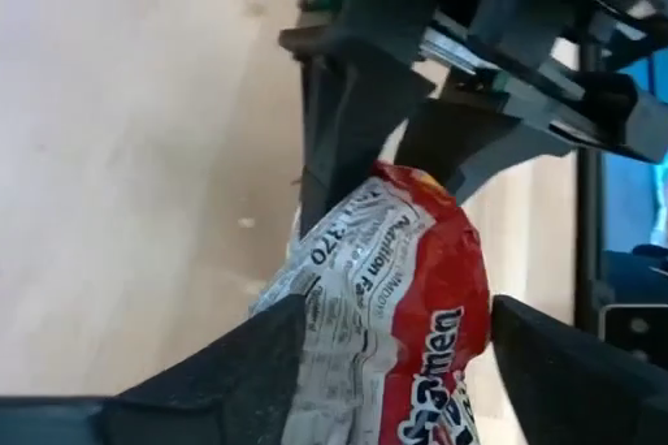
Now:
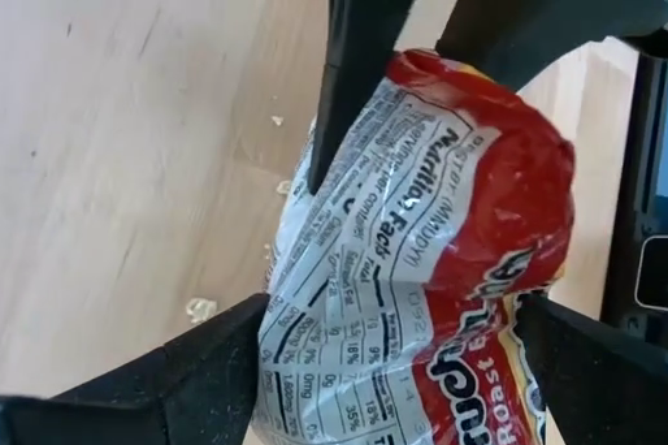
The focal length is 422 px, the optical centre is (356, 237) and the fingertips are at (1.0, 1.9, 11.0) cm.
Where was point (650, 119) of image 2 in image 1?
[592, 181]
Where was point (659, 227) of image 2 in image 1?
[614, 295]
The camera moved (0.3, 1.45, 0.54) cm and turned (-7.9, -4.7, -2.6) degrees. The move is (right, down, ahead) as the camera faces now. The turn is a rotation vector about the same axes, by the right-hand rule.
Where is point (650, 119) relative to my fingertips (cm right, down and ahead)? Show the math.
Same point in image 1: (592, 181)
Lens distortion: small
With the camera's turn undone = (592, 181) rotated by (7.9, 4.7, 2.6) degrees = (651, 128)
Shift in y = 128 - 119 = 9 px, too small to triangulate
Depth: about 27.0 cm
Right of the camera: about 19.1 cm
Down from the camera: about -7.7 cm
From the fingertips = (right, down, depth) - fingertips = (19.1, -7.7, 27.0) - (1.0, 1.9, 11.0) = (18.1, -9.6, 16.0) cm
Is that point where the fingertips would close? no
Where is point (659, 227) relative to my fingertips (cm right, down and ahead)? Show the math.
Same point in image 1: (614, 295)
Lens distortion: small
With the camera's turn undone = (614, 295) rotated by (7.9, 4.7, 2.6) degrees = (659, 251)
Shift in y = 251 - 227 = 24 px
Pixels from centre = 251 - 237 = 14 px
Depth = (focal length * move down - pixels from centre * move ahead) / shift = (422 * 1.45 - 14 * 0.54) / 24 = (611.9 - 7.56) / 24 = 604.34 / 24 = 25.2 cm
Right of the camera: about 18.4 cm
Down from the camera: about -0.6 cm
From the fingertips = (right, down, depth) - fingertips = (18.4, -0.6, 25.2) - (1.0, 1.9, 11.0) = (17.4, -2.5, 14.2) cm
Is that point where the fingertips would close? no
